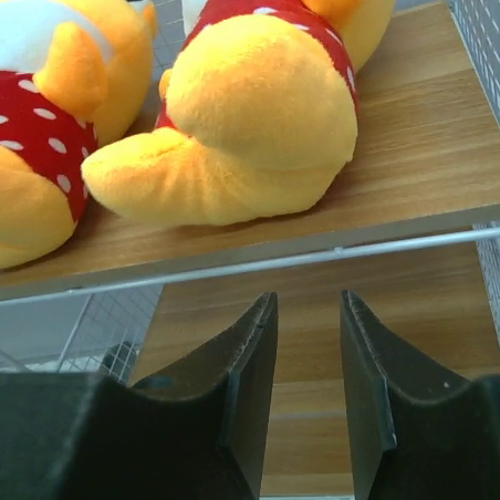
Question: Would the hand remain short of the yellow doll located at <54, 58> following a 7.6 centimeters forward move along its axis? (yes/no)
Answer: Yes

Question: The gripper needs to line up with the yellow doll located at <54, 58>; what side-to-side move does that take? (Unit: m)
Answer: It's 0.113 meters left.

